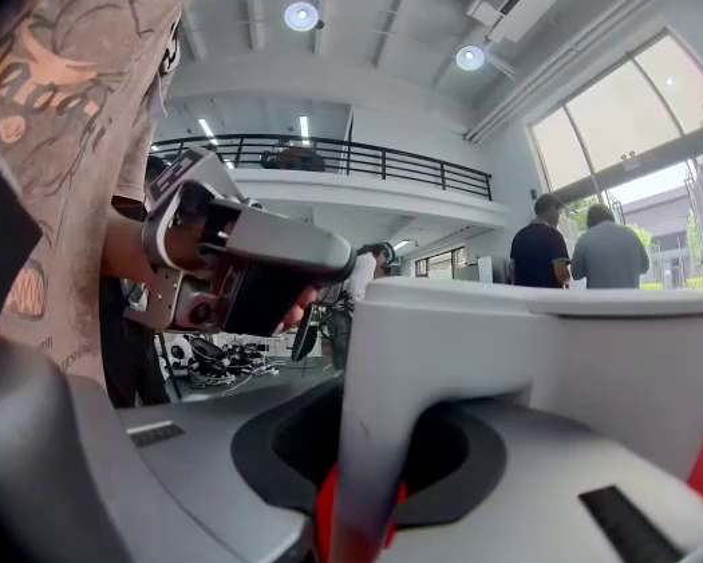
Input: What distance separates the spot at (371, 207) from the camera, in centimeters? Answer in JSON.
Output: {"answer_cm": 275.6}
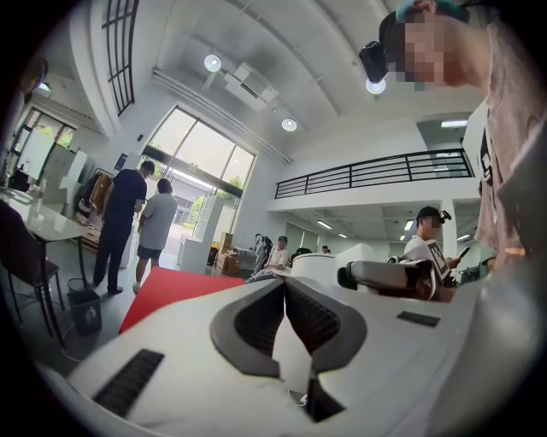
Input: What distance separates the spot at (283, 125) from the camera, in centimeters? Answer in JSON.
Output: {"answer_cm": 342.7}
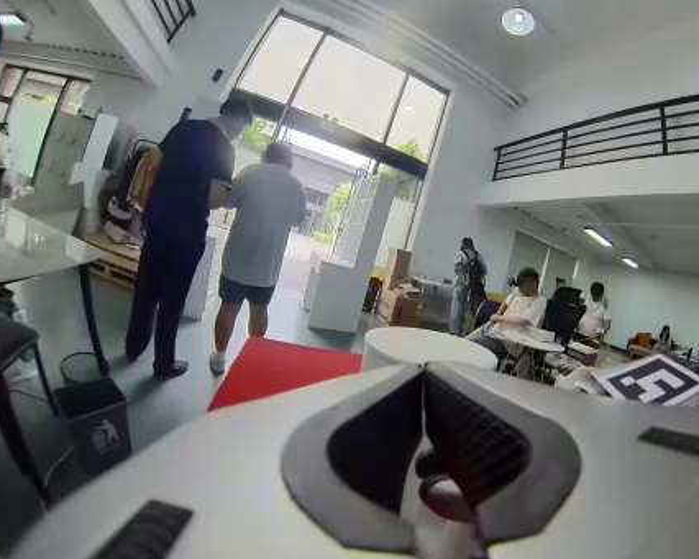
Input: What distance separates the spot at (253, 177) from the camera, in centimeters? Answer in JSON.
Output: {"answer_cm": 138.7}
